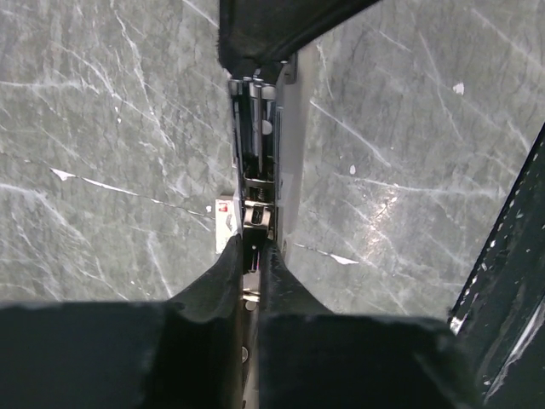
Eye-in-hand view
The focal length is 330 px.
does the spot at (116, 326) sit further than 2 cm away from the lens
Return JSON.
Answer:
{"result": true}
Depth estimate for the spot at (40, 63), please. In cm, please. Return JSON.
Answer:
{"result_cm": 32}
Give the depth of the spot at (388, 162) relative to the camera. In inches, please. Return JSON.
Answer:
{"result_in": 12}
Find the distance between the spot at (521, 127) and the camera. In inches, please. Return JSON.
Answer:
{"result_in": 11}
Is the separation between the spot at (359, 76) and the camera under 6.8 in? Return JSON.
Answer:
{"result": false}
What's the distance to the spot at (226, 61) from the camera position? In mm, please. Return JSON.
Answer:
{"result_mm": 106}
